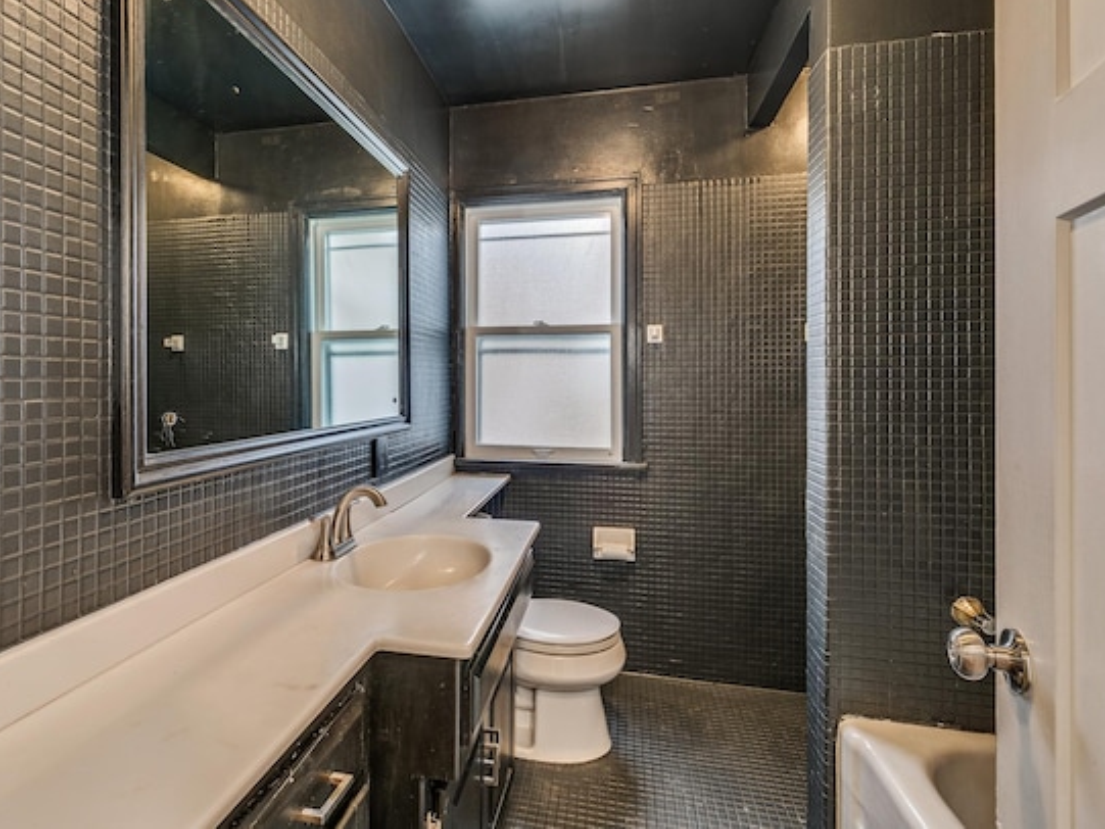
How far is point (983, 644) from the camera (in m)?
0.678
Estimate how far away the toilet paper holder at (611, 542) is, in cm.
247.3
